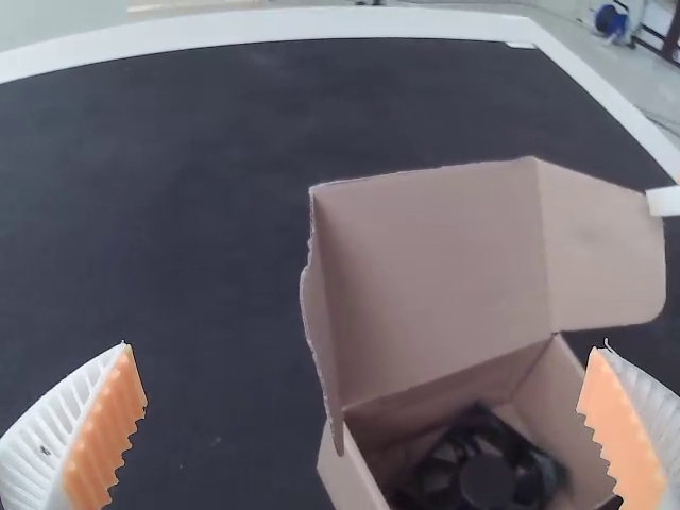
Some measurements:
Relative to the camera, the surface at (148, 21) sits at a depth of 86.6 cm.
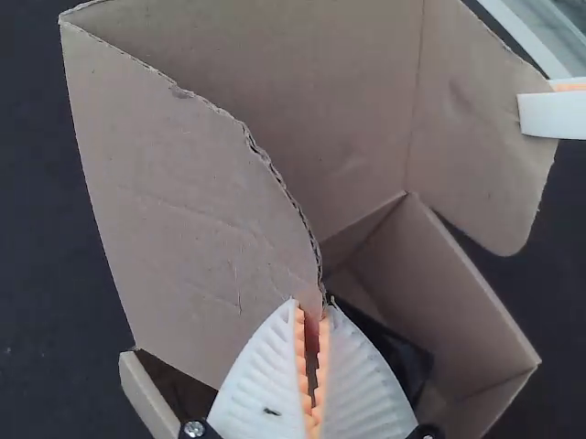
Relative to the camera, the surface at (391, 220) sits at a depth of 29.3 cm.
